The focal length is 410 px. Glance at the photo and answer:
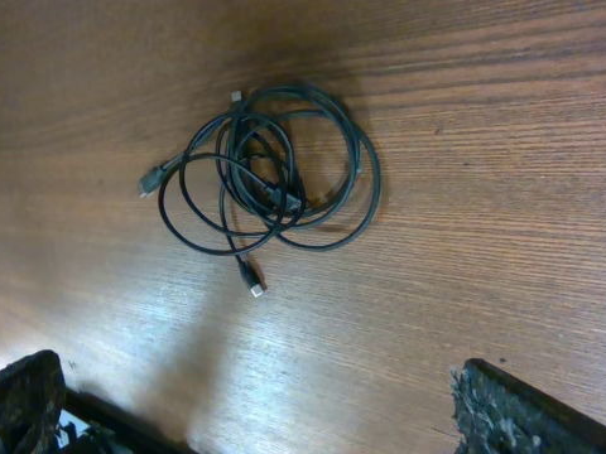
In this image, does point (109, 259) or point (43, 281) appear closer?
point (109, 259)

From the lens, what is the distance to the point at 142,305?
0.402m

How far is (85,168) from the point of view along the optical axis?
41.0 centimetres

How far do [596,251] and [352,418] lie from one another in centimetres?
18.6

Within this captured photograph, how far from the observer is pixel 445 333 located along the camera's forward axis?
252mm

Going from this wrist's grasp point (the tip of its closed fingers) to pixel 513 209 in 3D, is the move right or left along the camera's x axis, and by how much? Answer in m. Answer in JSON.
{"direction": "right", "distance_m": 0.117}

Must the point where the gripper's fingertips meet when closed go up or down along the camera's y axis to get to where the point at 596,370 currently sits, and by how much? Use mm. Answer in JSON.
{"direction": "down", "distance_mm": 37}

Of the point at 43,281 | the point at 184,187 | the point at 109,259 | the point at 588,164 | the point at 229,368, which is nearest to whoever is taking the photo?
the point at 588,164

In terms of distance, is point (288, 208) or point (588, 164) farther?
point (288, 208)

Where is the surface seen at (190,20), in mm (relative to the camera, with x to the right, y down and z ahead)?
(-86, -158, 304)

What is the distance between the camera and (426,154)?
0.780 feet

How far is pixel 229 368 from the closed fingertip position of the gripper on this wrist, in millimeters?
279

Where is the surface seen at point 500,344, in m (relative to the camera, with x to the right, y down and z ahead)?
(0.109, 0.065, 0.237)

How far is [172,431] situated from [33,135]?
1.220 ft

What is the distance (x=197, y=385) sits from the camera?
0.380 metres

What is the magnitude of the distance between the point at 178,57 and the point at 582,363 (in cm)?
32.9

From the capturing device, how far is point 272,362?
12.84 inches

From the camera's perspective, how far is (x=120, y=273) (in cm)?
41.2

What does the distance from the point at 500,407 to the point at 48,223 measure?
0.523 metres

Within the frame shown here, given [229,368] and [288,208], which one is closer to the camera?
[288,208]

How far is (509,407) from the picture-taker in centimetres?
8.0

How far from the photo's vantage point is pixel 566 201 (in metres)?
0.210

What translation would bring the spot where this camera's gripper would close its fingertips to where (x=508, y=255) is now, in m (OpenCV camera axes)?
(0.117, -0.020, 0.132)

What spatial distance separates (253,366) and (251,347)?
0.056 feet

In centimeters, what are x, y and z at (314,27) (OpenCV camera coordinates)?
(0.7, -12.5, 25.6)

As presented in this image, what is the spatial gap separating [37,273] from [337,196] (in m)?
0.453

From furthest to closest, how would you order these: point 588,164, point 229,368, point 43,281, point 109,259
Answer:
point 43,281, point 109,259, point 229,368, point 588,164
